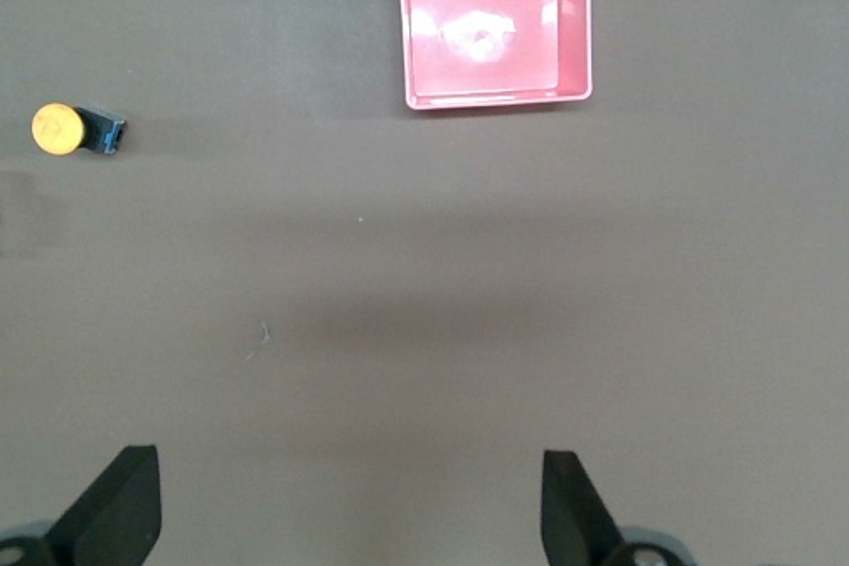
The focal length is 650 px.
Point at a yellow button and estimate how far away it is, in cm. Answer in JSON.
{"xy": [56, 125], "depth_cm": 49.5}
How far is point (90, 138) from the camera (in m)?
0.54
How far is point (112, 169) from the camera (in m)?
0.58
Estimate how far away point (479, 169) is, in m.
0.58
